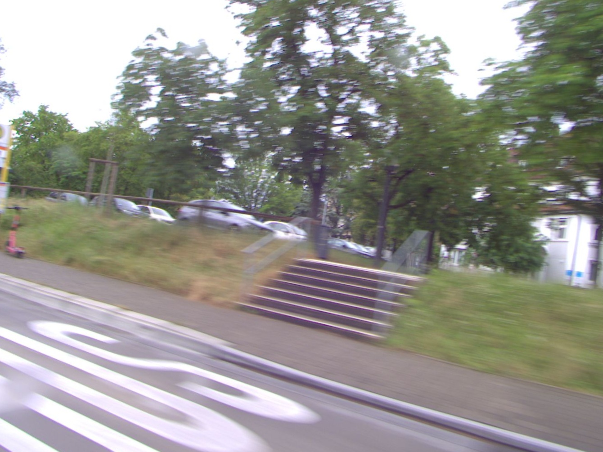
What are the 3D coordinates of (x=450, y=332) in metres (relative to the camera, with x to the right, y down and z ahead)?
(2.35, 1.63, 7.12)

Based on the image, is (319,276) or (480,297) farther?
(319,276)

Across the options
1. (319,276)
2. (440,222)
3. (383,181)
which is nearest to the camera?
(319,276)

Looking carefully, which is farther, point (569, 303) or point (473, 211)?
point (473, 211)

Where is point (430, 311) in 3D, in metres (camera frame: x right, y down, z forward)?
(2.22, 1.42, 7.72)

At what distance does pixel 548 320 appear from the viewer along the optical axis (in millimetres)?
7422

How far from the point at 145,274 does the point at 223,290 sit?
6.69ft

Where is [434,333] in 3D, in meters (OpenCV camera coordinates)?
(2.10, 1.66, 7.12)

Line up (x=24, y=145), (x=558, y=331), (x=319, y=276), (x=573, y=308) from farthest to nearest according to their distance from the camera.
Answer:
(x=24, y=145) > (x=319, y=276) > (x=573, y=308) > (x=558, y=331)

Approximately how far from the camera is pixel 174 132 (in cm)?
1003

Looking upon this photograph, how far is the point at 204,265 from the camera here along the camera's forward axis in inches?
392

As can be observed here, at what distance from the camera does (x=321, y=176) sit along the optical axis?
53.5ft

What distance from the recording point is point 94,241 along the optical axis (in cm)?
1199

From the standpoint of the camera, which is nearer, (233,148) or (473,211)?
(233,148)

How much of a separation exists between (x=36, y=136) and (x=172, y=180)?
193 feet

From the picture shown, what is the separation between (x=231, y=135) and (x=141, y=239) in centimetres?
367

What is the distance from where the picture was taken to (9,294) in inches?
287

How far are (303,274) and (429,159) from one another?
983cm

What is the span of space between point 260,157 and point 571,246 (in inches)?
1402

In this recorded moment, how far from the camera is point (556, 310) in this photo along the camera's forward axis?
298 inches

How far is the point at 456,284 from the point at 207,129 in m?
6.25

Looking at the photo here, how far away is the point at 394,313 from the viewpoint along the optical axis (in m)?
7.42

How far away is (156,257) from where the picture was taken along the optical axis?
10539 mm
